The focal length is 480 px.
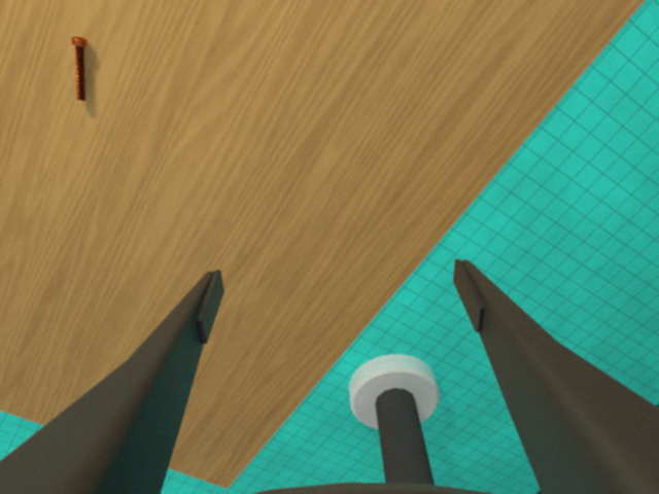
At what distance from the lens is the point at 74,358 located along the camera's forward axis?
1.539ft

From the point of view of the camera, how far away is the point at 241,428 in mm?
525

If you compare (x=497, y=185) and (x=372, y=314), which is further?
(x=372, y=314)

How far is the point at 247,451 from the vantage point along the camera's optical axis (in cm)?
54.4

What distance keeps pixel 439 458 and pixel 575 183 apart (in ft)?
1.150

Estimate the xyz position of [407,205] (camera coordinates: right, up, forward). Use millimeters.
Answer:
(64, 34, 395)

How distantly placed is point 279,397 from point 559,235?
12.37 inches

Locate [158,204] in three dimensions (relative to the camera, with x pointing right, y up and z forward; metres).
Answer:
(-0.139, 0.035, 0.389)

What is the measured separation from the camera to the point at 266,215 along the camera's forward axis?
1.301ft

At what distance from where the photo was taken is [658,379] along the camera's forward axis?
0.505 meters

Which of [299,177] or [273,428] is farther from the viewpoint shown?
[273,428]

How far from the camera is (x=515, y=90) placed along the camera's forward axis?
351 mm

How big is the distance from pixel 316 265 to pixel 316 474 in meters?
0.295

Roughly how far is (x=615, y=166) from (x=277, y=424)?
0.408 metres

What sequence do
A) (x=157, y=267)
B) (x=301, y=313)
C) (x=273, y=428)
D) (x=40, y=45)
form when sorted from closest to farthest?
(x=40, y=45), (x=157, y=267), (x=301, y=313), (x=273, y=428)

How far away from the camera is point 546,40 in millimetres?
334

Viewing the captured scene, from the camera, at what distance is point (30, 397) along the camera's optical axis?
494 mm
